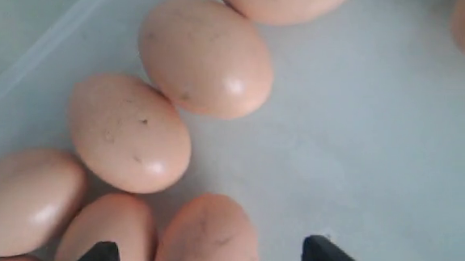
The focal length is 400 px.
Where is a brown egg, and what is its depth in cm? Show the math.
Position in the image: (205, 55)
Opposite edges: (145, 18), (266, 98)
Apparent size = √((266 − 145)² + (98 − 18)²) = 145 px
Real size ≈ 5.7 cm
Distance from the camera = focal length × real size ÷ apparent size = 400 × 5.7 ÷ 145 = 15.7 cm
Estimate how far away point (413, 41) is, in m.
0.18
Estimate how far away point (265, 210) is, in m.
0.19
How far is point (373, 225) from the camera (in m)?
0.19
